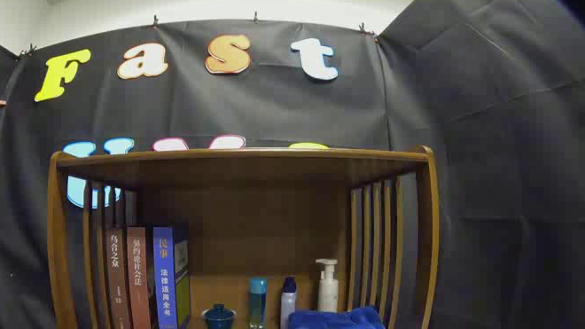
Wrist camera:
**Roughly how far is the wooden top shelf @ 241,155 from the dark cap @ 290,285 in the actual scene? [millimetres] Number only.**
364

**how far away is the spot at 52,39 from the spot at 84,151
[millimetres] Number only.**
917

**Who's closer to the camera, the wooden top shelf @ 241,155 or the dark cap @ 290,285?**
wooden top shelf

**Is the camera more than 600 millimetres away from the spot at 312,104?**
yes

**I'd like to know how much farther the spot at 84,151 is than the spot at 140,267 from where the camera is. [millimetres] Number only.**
450

